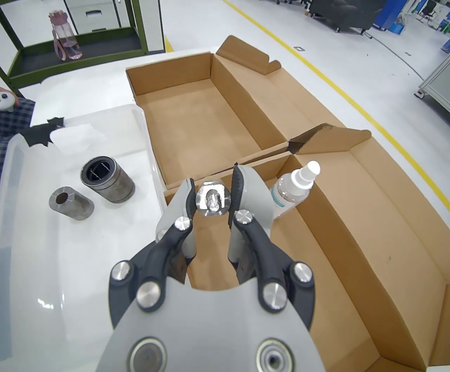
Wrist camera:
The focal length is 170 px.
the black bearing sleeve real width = 5 cm
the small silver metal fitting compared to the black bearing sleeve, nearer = The small silver metal fitting
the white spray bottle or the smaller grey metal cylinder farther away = The smaller grey metal cylinder
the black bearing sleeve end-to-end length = 8 cm
